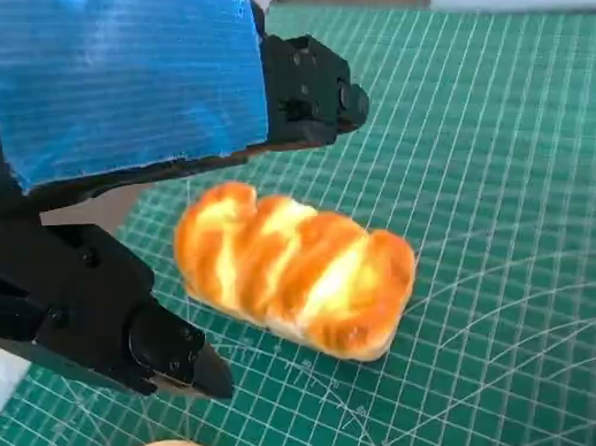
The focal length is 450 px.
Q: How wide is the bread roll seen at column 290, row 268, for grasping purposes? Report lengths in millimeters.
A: I'd say 52 mm.
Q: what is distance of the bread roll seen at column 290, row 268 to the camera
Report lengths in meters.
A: Looks like 0.174 m.
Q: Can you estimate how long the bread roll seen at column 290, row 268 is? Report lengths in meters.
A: Best guess, 0.100 m.
